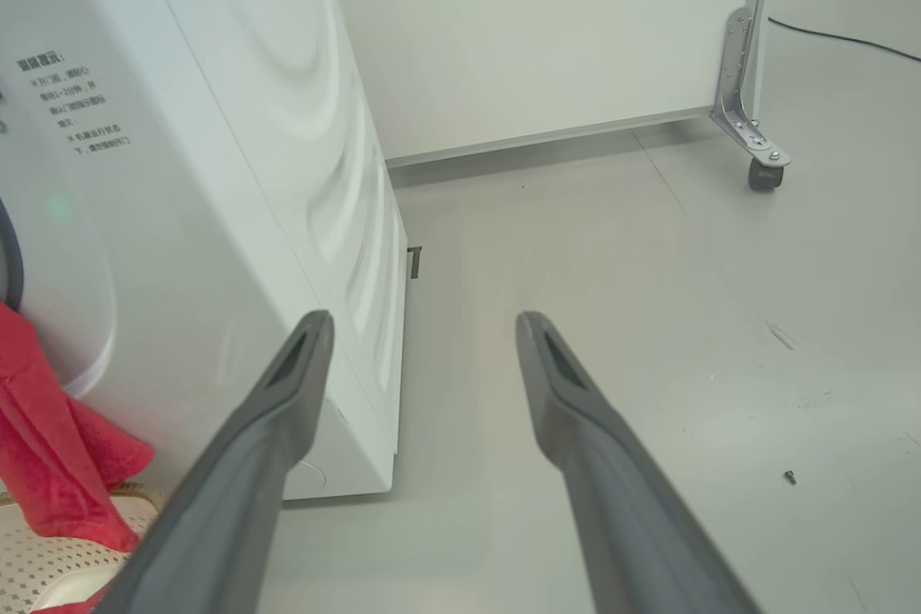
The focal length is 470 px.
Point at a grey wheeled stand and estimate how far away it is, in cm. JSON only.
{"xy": [730, 114], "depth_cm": 76.3}
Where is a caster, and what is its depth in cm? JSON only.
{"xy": [763, 176], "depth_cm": 68.3}
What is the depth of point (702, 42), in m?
0.702
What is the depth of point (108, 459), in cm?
35.7
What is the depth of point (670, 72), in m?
0.737
